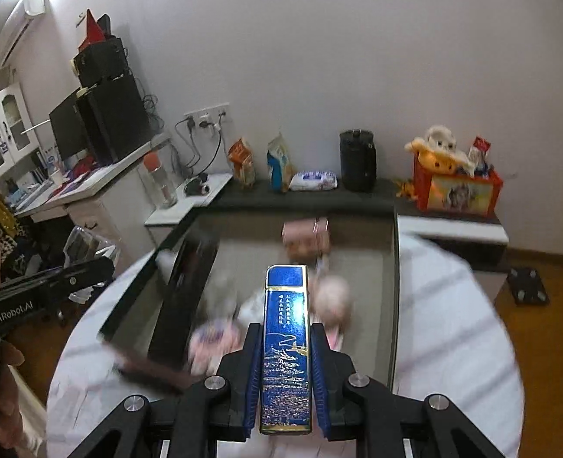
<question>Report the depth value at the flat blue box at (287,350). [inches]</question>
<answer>It's roughly 3.7 in from the lens.</answer>
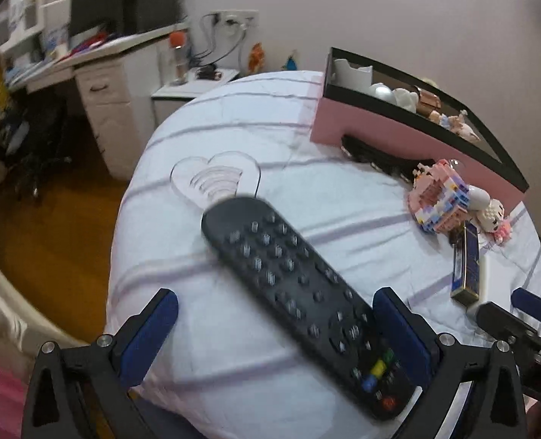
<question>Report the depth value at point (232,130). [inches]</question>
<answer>It's roughly 7.6 in from the lens.</answer>
